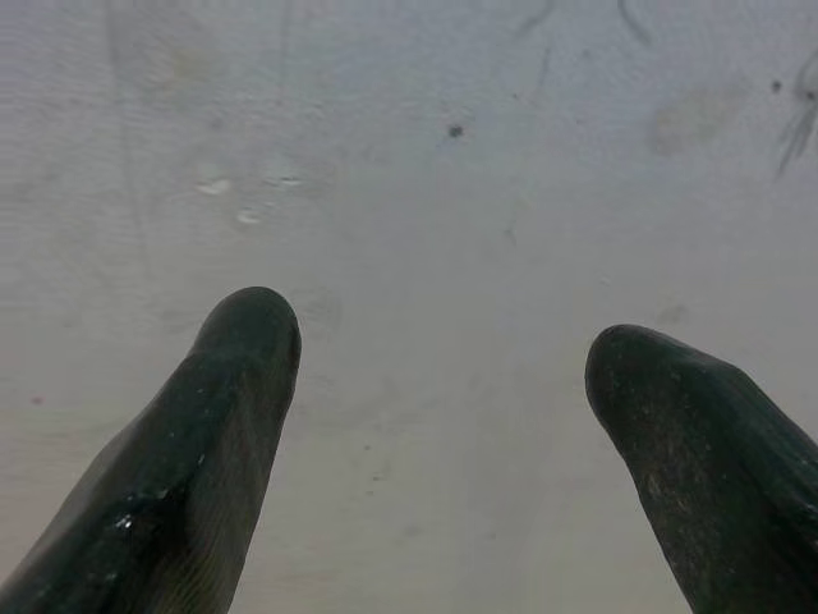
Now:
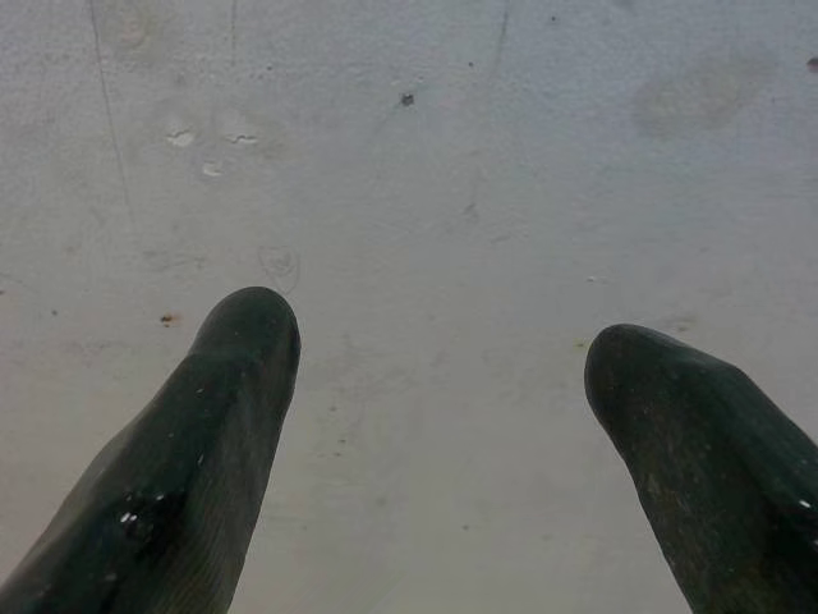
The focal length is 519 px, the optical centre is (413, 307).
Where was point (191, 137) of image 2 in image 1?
[226, 183]
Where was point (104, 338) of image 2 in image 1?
[105, 419]
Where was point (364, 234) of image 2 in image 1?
[408, 267]
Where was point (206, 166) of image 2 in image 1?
[242, 214]
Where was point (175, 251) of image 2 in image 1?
[201, 309]
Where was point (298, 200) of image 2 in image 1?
[342, 239]
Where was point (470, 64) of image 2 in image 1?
[515, 96]
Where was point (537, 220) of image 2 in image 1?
[565, 236]
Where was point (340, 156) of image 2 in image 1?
[388, 192]
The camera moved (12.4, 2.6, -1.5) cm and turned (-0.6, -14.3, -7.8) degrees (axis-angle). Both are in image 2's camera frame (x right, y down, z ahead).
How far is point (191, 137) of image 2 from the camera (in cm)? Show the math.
Match in image 1: (226, 183)
Lens distortion: small
With the camera's turn undone = (226, 183) rotated by (0.6, 14.3, 7.8) degrees = (380, 169)
Parallax in x = 380 - 191 = 189 px
Pixels from centre = 380 - 413 = -33 px
Depth = (focal length * move right - pixels from centre * move ahead) / parallax = (519 * 12.4 - (-33) * (-1.5)) / 189 = (6435.6 - 49.5) / 189 = 6386.1 / 189 = 33.8 cm
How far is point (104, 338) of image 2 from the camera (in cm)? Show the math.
Match in image 1: (105, 419)
Lens distortion: small
With the camera's turn undone = (105, 419) rotated by (0.6, 14.3, 7.8) degrees = (250, 372)
Parallax in x = 250 - 104 = 146 px
Pixels from centre = 250 - 413 = -163 px
Depth = (focal length * move right - pixels from centre * move ahead) / parallax = (519 * 12.4 - (-163) * (-1.5)) / 146 = (6435.6 - 244.5) / 146 = 6191.1 / 146 = 42.4 cm
